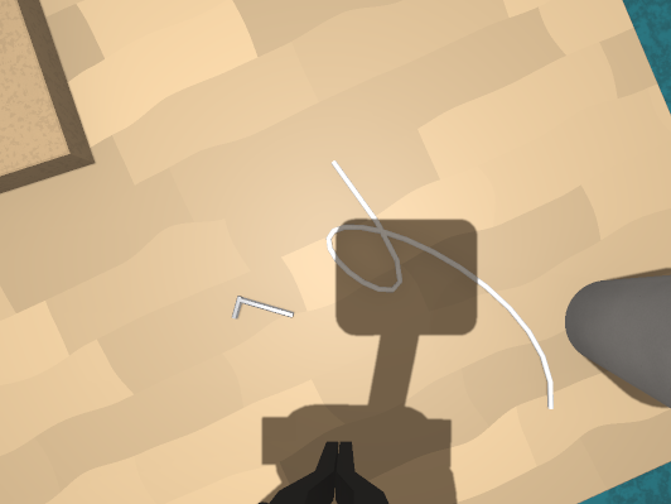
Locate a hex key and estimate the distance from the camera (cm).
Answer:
[259,305], 22.3 cm

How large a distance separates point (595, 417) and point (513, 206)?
0.133m

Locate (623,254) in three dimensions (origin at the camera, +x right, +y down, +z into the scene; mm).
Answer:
(168, 2, 210)

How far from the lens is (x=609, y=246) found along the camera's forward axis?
0.693 feet

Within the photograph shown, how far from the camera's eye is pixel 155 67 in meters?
0.236

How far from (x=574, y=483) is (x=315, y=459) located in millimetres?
154

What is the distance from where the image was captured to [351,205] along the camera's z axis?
0.736 ft

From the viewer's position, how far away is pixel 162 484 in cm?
22.8

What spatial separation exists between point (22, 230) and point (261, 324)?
147mm

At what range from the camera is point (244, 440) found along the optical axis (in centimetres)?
22.5

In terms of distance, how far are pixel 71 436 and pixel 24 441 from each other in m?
0.028

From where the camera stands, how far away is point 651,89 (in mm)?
213

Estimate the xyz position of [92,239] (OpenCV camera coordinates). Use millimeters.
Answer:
(-138, -6, 236)

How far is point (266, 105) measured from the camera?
9.07 inches

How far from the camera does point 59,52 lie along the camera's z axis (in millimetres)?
241
